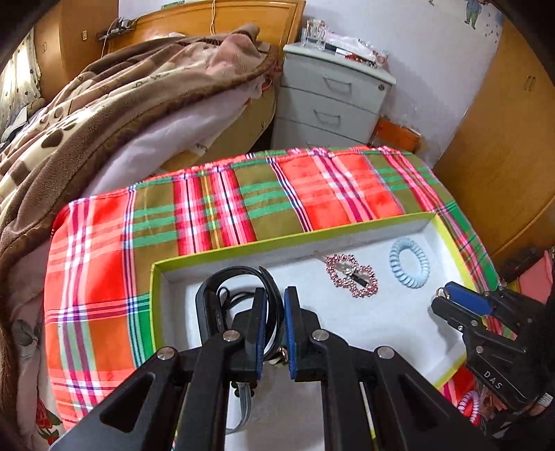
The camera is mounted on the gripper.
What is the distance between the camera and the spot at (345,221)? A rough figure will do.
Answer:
20 cm
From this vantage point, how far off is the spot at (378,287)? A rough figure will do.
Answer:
17 cm
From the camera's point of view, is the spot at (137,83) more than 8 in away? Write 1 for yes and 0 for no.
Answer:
1
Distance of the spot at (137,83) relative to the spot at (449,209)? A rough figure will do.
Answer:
91 cm
